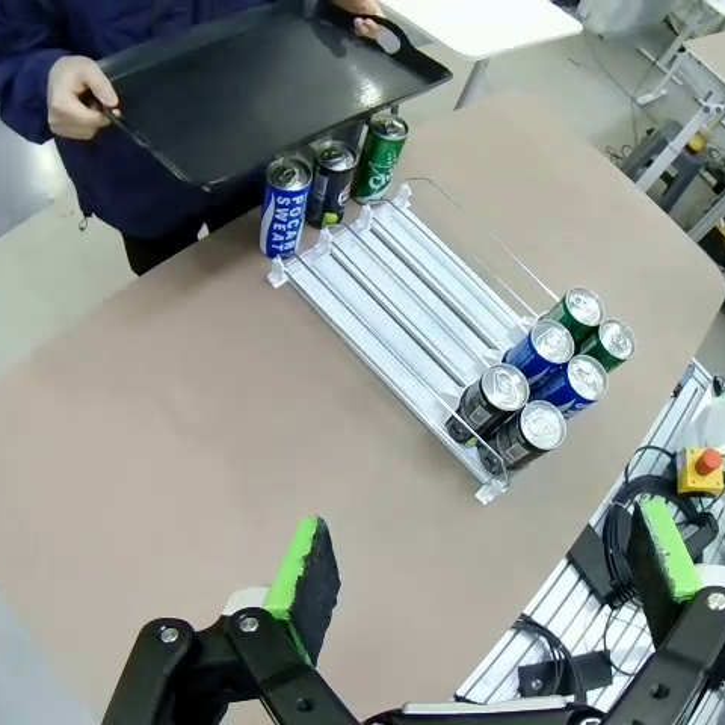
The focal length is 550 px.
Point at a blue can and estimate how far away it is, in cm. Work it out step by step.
Location: (547, 348)
Opposite edges: (523, 370), (566, 328)
Size in the image = √((566 - 523)² + (370 - 328)²) = 60 px
Real size ≈ 6.5 cm
Depth = focal length × real size / size in the image = 550 × 6.5 / 60 = 59.6 cm
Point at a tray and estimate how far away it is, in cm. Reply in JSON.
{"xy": [257, 82], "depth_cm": 54.8}
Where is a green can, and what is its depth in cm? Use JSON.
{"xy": [610, 346], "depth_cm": 59.4}
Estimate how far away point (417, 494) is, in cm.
60.1
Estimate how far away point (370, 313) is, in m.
0.669
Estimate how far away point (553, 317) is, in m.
0.622
